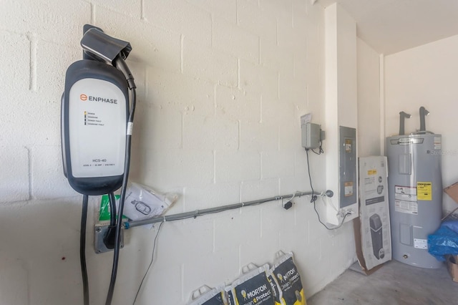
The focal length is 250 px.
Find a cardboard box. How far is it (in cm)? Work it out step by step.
Location: (372, 215)
Endpoints: (371, 272), (373, 156)
Span in the image = √((373 − 371)² + (272 − 156)²) = 116 px
Actual span ≈ 118.0 cm
Depth = focal length × actual span / span in the image = 250 × 118.0 / 116 = 254.3 cm
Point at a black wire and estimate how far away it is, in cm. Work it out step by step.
Location: (316, 197)
Endpoints: (305, 148), (331, 229)
Span in the image = √((331 − 305)² + (229 − 148)²) = 85 px
Actual span ≈ 68.5 cm
Depth = focal length × actual span / span in the image = 250 × 68.5 / 85 = 201.5 cm
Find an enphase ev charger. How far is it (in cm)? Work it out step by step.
Location: (95, 126)
Endpoints: (92, 60), (95, 193)
Span in the image = √((95 − 92)² + (193 − 60)²) = 133 px
Actual span ≈ 49.4 cm
Depth = focal length × actual span / span in the image = 250 × 49.4 / 133 = 92.9 cm
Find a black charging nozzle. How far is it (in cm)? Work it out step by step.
Location: (106, 50)
Endpoints: (83, 30), (135, 86)
Span in the image = √((135 − 83)² + (86 − 30)²) = 76 px
Actual span ≈ 28.7 cm
Depth = focal length × actual span / span in the image = 250 × 28.7 / 76 = 94.4 cm
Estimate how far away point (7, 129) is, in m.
0.936
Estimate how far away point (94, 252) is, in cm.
107.5
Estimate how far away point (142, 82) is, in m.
1.184
